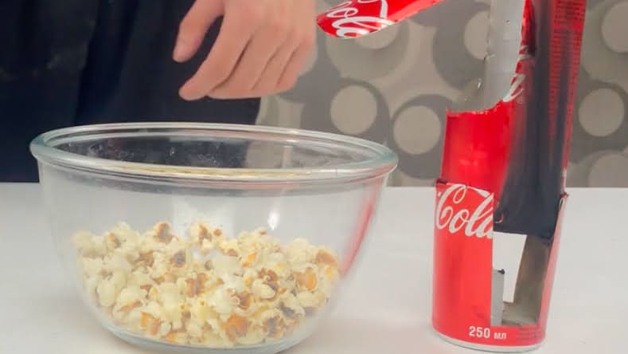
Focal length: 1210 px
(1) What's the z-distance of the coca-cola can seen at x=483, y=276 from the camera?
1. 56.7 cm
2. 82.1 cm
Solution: 1.
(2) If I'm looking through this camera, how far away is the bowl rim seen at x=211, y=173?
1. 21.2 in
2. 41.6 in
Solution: 1.
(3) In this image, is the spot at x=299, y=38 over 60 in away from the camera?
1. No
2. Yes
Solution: 1.
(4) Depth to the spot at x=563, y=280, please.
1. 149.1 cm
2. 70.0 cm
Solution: 2.
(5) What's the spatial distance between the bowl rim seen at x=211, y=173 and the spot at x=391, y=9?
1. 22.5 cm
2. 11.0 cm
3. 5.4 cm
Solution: 2.
